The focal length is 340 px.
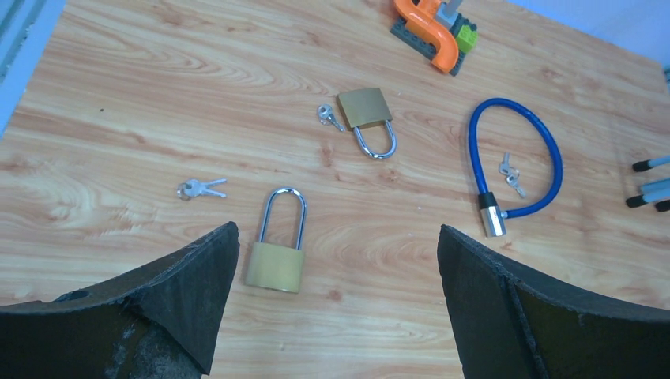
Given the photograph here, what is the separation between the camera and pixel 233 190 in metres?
0.380

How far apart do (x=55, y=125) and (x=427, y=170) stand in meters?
0.431

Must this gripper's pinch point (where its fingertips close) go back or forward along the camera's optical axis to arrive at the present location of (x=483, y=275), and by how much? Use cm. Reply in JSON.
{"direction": "back", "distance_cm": 4.7}

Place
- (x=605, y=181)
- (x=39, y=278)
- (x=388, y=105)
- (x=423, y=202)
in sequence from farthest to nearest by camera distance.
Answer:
(x=605, y=181), (x=388, y=105), (x=423, y=202), (x=39, y=278)

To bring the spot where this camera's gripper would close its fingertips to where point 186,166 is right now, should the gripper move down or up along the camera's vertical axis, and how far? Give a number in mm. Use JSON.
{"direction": "up", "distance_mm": 47}

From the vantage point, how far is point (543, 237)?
1.657ft

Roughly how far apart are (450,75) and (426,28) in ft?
0.273

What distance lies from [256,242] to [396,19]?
42.5 centimetres

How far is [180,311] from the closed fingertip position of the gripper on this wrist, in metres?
0.072

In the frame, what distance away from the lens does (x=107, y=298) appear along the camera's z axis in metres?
0.071

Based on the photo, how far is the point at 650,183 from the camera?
596mm

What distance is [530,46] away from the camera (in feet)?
2.125

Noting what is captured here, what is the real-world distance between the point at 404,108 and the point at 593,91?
1.468 feet

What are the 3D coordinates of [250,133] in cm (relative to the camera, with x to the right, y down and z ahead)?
(-10.9, -7.0, 40.7)

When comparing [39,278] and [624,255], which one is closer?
[39,278]

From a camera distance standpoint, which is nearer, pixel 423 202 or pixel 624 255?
pixel 423 202

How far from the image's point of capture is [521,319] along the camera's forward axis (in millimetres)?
81

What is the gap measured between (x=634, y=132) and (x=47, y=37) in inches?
37.38

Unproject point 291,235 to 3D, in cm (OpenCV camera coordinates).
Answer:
(-5.6, 4.8, 38.4)

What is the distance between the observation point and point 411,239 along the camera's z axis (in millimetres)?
432

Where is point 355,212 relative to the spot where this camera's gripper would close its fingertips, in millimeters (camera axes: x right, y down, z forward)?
(18, 7, 270)

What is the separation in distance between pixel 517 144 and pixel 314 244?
1.243ft

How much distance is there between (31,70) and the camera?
0.353 meters

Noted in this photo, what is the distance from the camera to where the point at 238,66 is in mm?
432

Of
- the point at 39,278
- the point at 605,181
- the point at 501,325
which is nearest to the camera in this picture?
the point at 501,325

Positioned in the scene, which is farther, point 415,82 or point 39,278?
point 415,82

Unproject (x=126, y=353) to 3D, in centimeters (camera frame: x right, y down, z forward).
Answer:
(-4.5, 3.3, 7.0)
